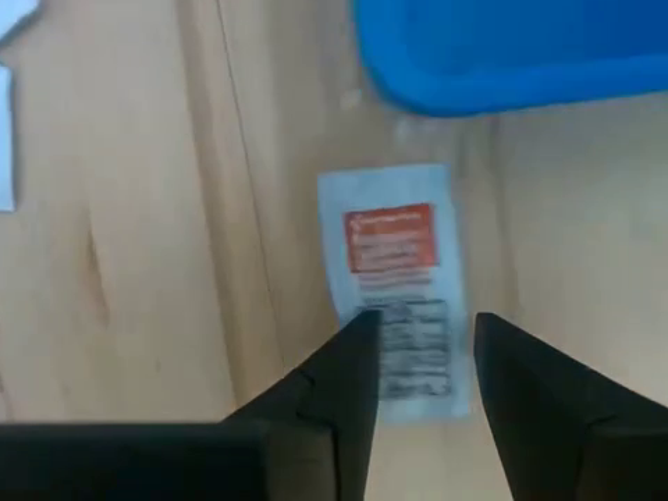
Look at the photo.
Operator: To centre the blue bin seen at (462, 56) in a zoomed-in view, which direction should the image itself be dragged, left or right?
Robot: left
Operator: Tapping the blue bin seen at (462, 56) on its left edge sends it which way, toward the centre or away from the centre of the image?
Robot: away from the centre
